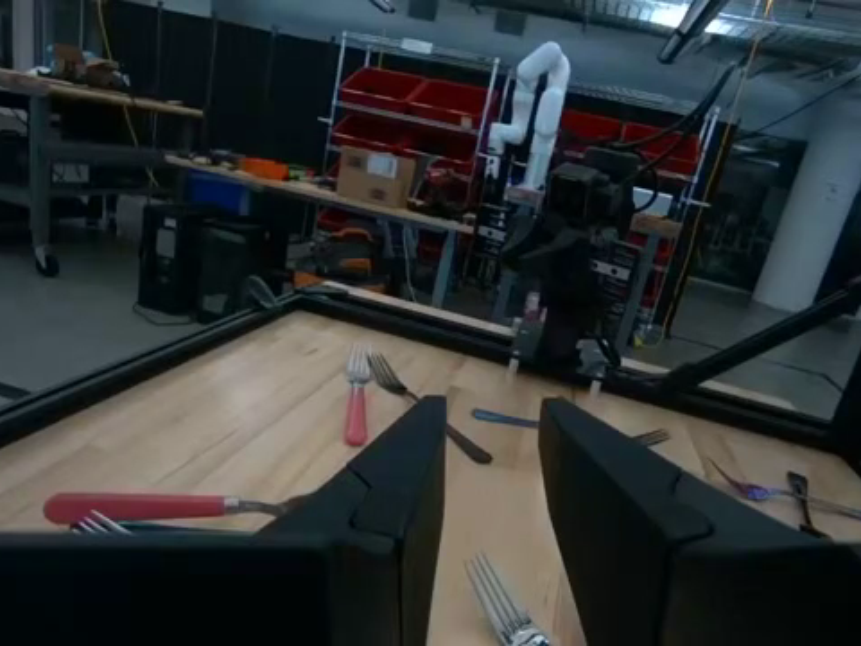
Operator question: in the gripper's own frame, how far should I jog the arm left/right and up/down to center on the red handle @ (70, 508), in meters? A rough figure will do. 0.23 meters left; 0.15 meters down.
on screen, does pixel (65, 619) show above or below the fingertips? Below.
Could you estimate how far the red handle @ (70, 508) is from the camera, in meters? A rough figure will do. 0.33 meters.
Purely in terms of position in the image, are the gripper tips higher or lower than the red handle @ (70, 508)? Higher.
